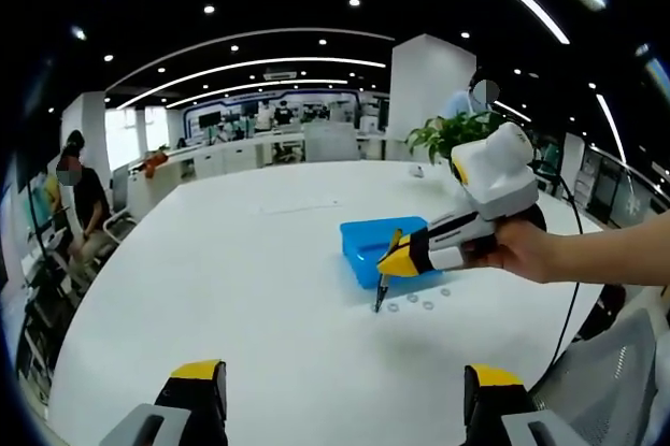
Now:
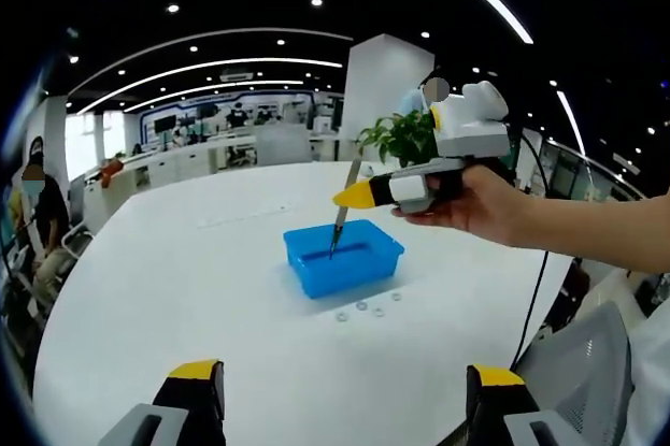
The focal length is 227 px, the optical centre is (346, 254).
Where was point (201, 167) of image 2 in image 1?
[248, 161]
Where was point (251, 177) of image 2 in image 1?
[299, 173]
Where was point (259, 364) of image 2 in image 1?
[310, 347]
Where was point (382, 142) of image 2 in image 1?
[432, 142]
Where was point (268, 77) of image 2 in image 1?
[312, 76]
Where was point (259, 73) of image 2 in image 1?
[303, 72]
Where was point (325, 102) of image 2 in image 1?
[370, 102]
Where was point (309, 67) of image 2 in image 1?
[352, 66]
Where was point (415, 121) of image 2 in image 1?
[463, 123]
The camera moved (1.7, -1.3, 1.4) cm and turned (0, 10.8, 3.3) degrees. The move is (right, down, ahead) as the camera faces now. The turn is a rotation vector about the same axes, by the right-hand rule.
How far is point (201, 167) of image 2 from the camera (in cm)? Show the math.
Same point in image 1: (248, 161)
Lens distortion: too large to triangulate
Depth ≈ 204.0 cm
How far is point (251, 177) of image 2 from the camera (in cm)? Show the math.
Same point in image 1: (299, 173)
Lens distortion: too large to triangulate
Depth ≈ 82.5 cm
